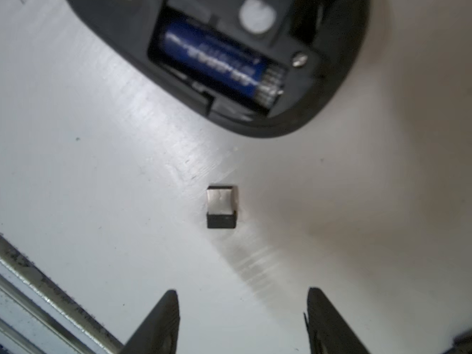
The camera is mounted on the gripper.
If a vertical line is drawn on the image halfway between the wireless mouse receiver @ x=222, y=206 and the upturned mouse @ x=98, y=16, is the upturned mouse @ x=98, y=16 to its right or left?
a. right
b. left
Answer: b
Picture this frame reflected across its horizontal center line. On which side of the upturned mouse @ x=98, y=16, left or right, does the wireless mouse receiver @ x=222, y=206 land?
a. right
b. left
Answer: a
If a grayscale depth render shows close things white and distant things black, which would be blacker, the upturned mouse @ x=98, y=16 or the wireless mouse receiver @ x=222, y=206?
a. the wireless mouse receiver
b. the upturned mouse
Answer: a
